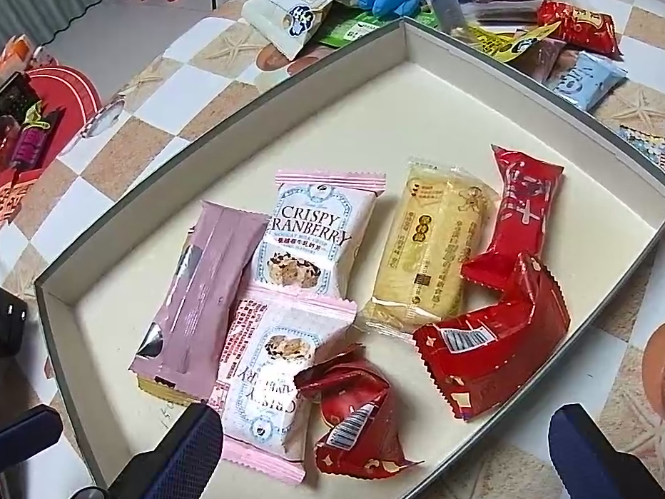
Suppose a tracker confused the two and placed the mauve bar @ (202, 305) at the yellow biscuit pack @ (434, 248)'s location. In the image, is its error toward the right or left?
right

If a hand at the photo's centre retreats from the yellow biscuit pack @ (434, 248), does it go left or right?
left

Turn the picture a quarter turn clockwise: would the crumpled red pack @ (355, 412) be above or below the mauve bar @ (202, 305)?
below

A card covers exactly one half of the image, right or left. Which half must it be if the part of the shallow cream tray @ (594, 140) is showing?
left

